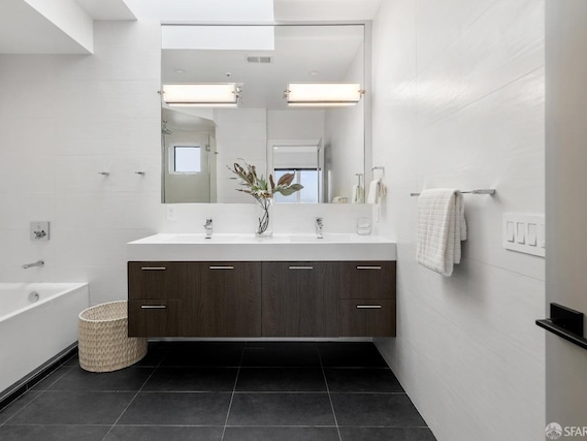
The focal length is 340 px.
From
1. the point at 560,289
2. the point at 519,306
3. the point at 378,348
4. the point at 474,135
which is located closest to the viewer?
the point at 560,289

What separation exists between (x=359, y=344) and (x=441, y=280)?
52.2 inches

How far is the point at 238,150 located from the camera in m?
2.60

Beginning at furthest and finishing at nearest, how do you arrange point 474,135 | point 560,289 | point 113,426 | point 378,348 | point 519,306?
point 378,348 > point 113,426 > point 474,135 > point 519,306 > point 560,289

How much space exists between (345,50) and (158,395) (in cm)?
266

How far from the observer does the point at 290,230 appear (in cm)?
264

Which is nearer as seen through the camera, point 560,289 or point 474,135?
point 560,289

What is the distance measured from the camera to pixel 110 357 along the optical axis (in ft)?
7.08

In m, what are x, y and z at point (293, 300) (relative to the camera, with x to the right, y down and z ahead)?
(0.00, 0.48, 2.03)

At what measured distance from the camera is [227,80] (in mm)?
2581

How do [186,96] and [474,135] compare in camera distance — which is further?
[186,96]

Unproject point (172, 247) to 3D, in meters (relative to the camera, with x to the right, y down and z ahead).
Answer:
(-0.73, 0.16, 2.02)

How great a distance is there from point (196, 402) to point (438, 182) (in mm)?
1694

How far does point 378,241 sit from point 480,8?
4.26 ft

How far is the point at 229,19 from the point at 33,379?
278cm

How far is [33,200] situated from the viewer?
2.55m

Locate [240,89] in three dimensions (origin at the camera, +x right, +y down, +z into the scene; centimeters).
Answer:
(-41, -101, 258)

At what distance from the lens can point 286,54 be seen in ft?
8.46

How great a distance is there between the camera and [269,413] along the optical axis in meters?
1.74

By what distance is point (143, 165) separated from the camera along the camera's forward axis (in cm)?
257

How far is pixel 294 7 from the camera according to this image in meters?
2.40

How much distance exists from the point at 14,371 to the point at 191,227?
4.39 feet

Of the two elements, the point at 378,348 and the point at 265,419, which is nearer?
the point at 265,419
